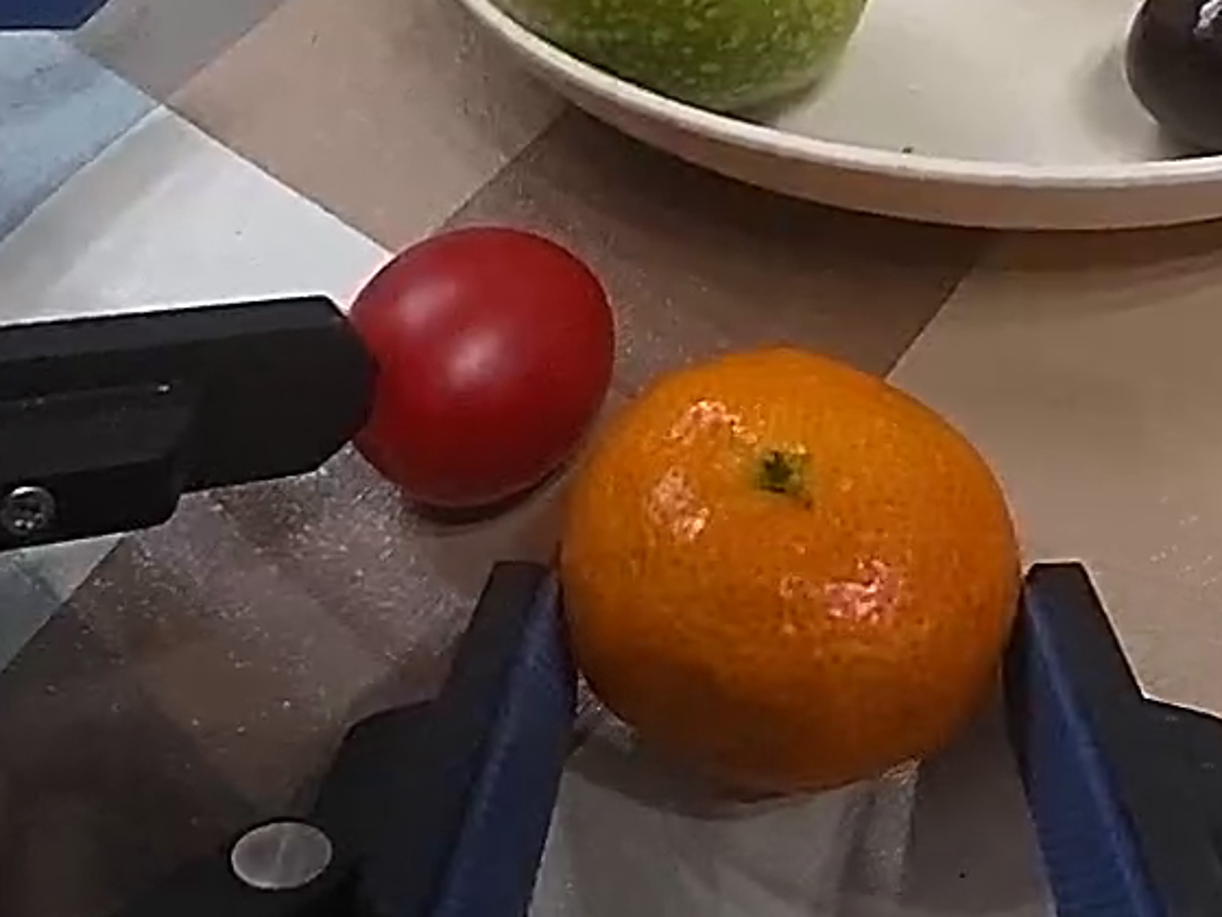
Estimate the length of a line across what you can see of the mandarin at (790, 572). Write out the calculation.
Physical size ≈ 4.1 cm
Edges: (735, 353), (844, 787)
Size in pixels = sqrt((844 - 735)^2 + (787 - 353)^2) = 447 px
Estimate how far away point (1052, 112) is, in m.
0.185
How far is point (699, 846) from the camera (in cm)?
12.7
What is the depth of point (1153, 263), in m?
0.169
